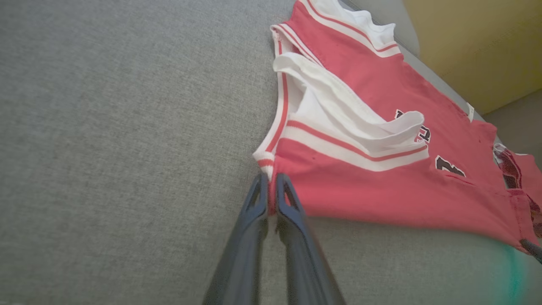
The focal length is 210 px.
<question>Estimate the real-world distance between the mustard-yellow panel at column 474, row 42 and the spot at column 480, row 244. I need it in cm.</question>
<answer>~60.1 cm</answer>
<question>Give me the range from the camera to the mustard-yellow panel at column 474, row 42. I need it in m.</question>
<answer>~0.535 m</answer>
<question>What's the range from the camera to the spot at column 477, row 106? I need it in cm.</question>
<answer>~65.9 cm</answer>
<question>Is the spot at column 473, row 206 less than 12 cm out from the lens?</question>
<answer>no</answer>
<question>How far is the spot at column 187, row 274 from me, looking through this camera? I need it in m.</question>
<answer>~0.108 m</answer>
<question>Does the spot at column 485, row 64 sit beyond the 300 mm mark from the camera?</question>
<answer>yes</answer>
